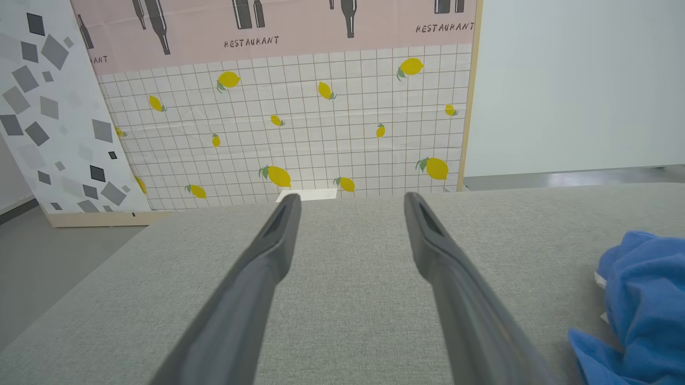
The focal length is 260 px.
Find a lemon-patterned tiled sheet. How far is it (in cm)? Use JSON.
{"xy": [250, 127], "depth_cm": 91.7}
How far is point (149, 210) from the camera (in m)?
1.100
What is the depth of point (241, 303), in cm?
6.3
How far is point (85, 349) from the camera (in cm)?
23.6
